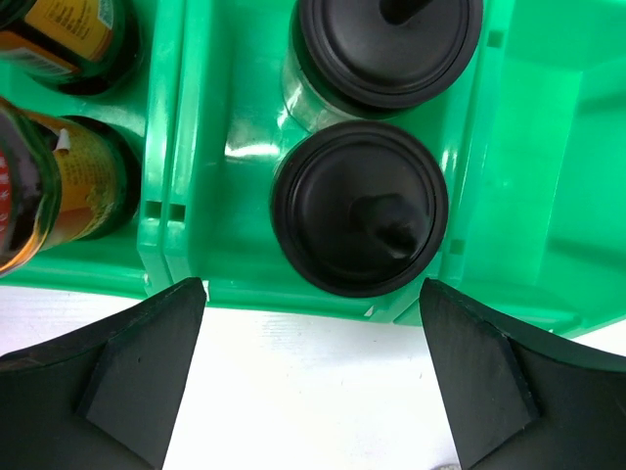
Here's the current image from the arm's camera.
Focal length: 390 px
1. In terms of distance from the camera, does the surface at 230,162 exceed the surface at 292,158?
Yes.
2. How long would a straight line from the surface at 230,162 to the surface at 516,302 be? Answer in a sentence.
The segment joining the surface at 230,162 and the surface at 516,302 has a length of 18.9 centimetres.
3. Quick one: depth of the surface at 171,217? Answer in a sentence.
In camera coordinates, the surface at 171,217 has a depth of 15.6 centimetres.
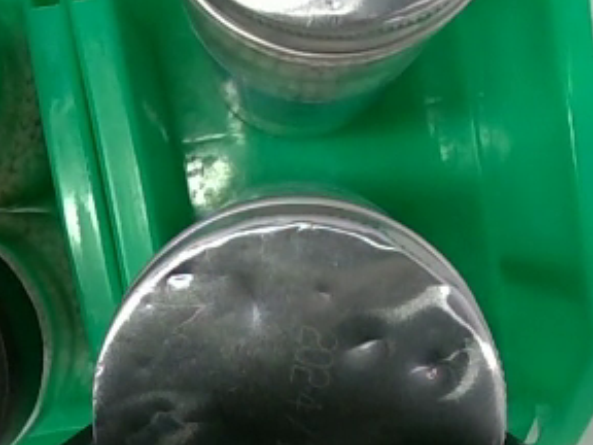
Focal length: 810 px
4. In terms of distance from the camera, does the surface at 416,223 exceed the surface at 322,343?
Yes.
5. How long would a straight line from the surface at 71,281 to the surface at 373,320 be? Answer in a sentence.
The segment joining the surface at 71,281 and the surface at 373,320 has a length of 12.4 centimetres.
6. Quick one: depth of the surface at 71,281? Answer in a sentence.
In camera coordinates, the surface at 71,281 has a depth of 20.9 centimetres.
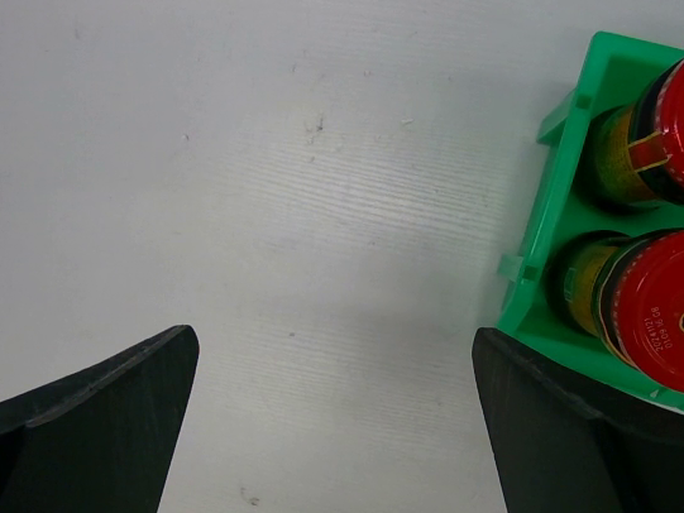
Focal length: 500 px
7. In terms of distance from the camera, does the surface at 132,396 exceed the surface at 301,250?
No.
8. How long would a straight line from the surface at 409,368 to the surface at 253,229 be? Answer in a sentence.
The segment joining the surface at 409,368 and the surface at 253,229 has a length of 14.6 centimetres.
9. Quick one: depth of the surface at 146,291? Answer in a sentence.
In camera coordinates, the surface at 146,291 has a depth of 36.7 centimetres.
